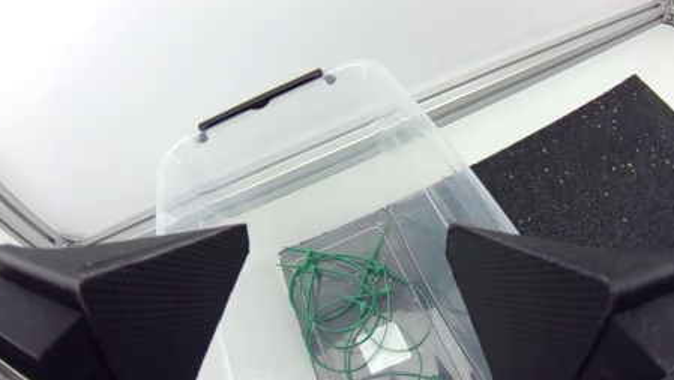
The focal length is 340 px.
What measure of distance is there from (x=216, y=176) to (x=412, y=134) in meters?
0.174

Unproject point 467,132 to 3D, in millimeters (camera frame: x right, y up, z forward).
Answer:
(172, 72, 419)

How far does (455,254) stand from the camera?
10.2cm

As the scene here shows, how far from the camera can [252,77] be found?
1.153 feet

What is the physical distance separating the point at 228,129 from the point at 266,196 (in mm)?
174

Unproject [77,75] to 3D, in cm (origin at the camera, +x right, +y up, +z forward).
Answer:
(-28.1, 11.0, 27.1)

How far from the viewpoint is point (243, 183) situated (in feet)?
1.009

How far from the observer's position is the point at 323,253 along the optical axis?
35.4cm

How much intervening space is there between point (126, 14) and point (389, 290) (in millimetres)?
369

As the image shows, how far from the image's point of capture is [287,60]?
0.349 metres

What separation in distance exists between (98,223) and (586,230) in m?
0.649

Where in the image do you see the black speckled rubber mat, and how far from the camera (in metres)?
[631, 185], 0.293 metres

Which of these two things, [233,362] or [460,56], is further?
[460,56]

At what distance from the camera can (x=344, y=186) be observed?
418 mm

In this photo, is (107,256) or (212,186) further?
(212,186)

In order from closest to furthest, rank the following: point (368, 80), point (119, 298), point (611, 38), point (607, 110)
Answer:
1. point (119, 298)
2. point (368, 80)
3. point (607, 110)
4. point (611, 38)

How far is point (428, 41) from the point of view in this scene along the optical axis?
1.259 feet

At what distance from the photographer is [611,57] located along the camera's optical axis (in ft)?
1.378
